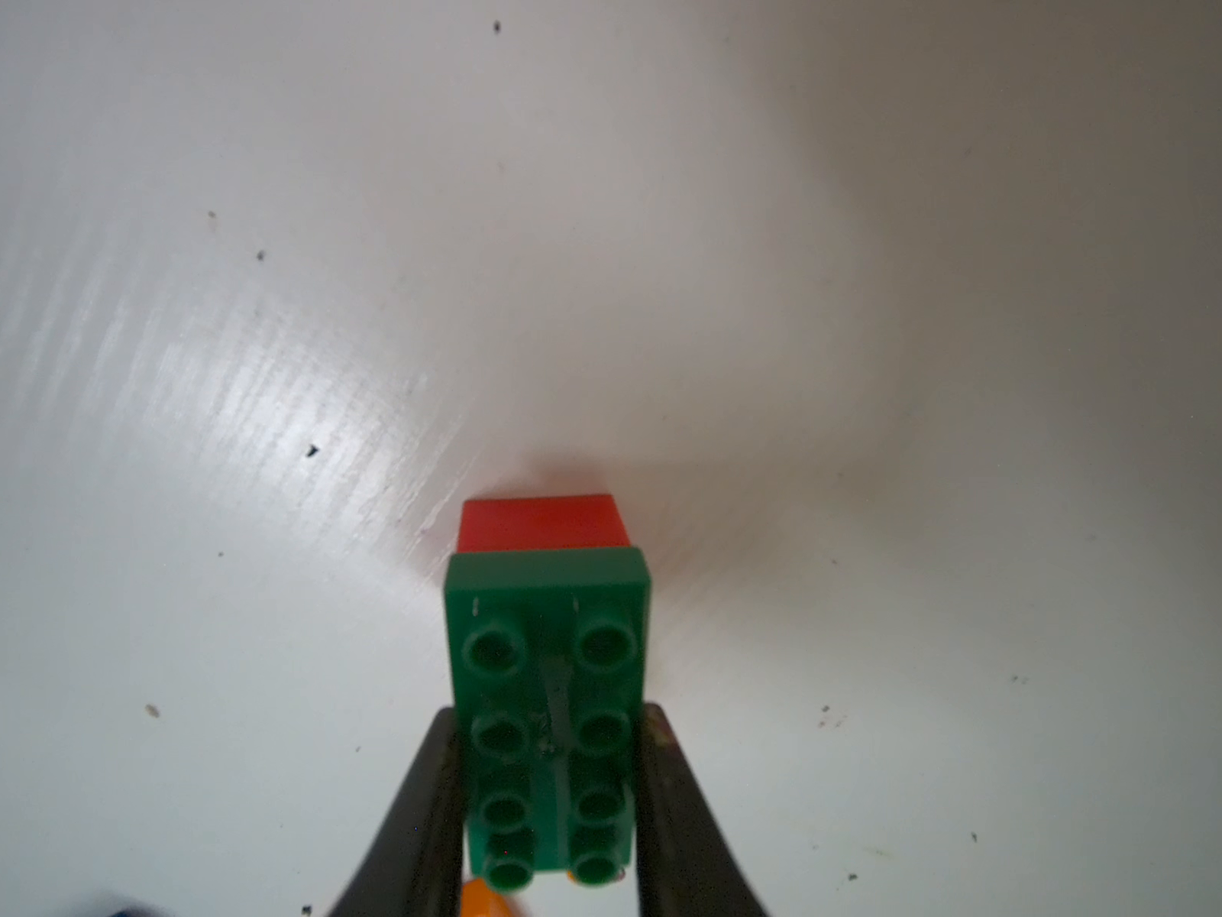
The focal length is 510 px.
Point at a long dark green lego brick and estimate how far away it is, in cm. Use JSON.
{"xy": [545, 613], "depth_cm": 8.3}
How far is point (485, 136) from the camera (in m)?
0.087
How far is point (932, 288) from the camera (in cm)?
10.7
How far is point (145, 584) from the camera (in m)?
0.108
